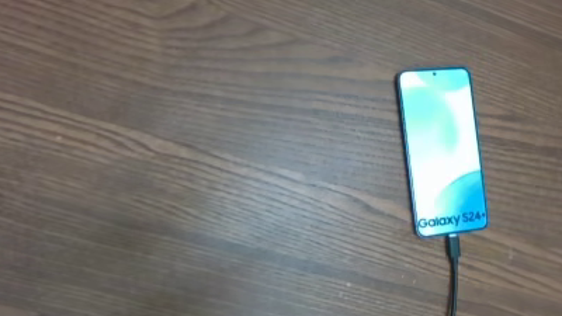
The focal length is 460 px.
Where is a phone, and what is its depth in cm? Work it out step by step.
Pixel: (437, 108)
Endpoints: (432, 67), (452, 233)
Size in the image = √((452 − 432)² + (233 − 67)²) = 167 px
True size ≈ 15.7 cm
Distance = focal length × true size ÷ size in the image = 460 × 15.7 ÷ 167 = 43.2 cm
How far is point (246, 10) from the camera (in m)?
0.401
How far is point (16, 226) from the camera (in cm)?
35.8
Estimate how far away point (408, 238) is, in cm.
42.9
